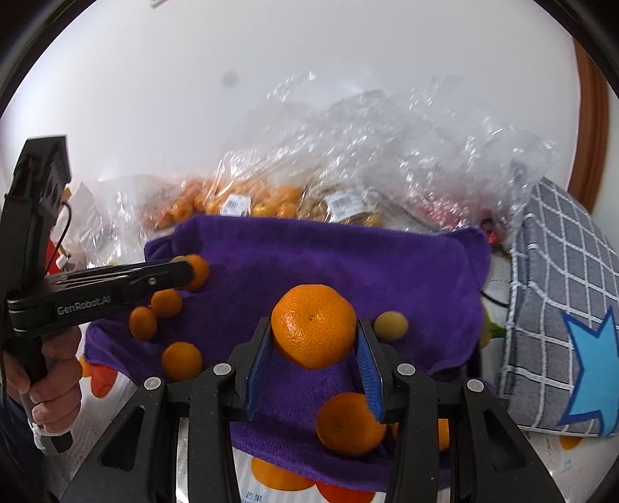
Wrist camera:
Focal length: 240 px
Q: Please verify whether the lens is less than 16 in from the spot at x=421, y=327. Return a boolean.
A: True
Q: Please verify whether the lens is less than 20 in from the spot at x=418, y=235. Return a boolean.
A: True
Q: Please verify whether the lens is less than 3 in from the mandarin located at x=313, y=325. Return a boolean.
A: False
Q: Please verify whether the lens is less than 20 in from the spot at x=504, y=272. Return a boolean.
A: True
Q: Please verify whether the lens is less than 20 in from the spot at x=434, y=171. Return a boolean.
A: True
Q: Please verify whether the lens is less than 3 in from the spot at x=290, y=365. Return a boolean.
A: False
